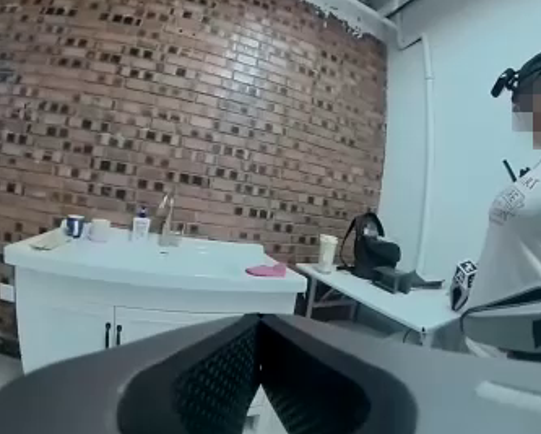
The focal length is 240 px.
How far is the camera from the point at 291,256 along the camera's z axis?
1466mm

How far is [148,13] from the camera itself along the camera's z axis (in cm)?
97.9

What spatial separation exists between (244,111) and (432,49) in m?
1.408

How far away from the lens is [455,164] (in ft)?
3.996

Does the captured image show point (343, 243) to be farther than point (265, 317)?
Yes

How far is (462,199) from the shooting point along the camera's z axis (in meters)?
1.178

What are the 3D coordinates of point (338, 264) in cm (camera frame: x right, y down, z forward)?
(40.6, 28.3, 143.4)

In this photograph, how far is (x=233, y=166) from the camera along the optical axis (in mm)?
1268

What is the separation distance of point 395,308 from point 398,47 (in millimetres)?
1911

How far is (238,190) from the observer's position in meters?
1.291

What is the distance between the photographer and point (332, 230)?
1572mm

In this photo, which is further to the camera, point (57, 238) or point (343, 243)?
point (343, 243)

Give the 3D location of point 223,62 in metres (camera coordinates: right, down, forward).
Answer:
(-0.255, -0.848, 1.180)

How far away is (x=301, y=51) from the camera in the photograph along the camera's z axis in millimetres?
1362

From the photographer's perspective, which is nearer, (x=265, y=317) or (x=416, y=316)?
(x=265, y=317)

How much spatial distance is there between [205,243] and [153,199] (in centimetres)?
34.1

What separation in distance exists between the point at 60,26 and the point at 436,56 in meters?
2.292

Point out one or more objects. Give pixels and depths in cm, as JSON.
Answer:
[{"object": "cabinet", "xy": [90, 314], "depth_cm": 64.9}]
